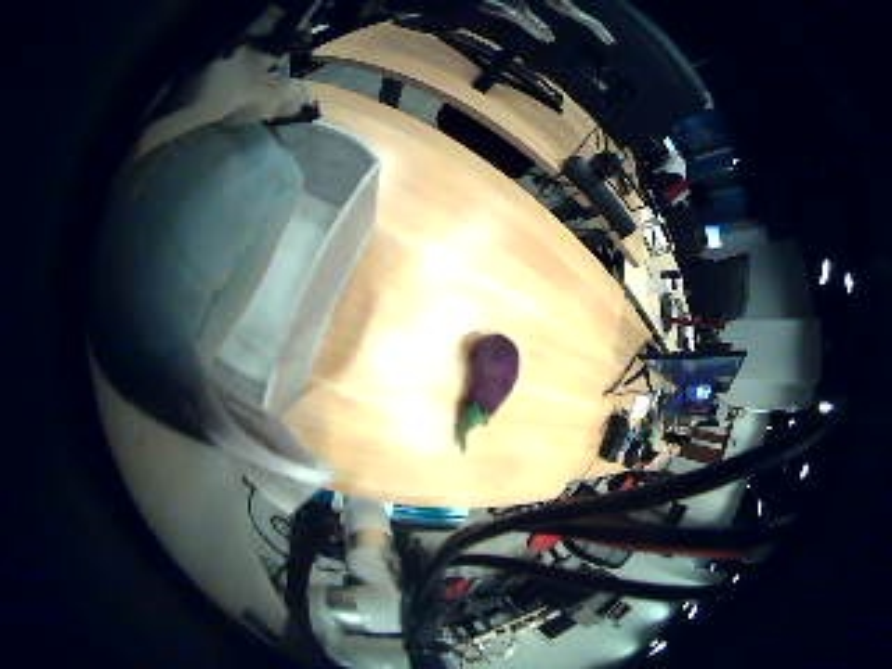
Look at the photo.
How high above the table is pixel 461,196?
0 mm
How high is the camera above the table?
351 mm
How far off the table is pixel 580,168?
108 mm
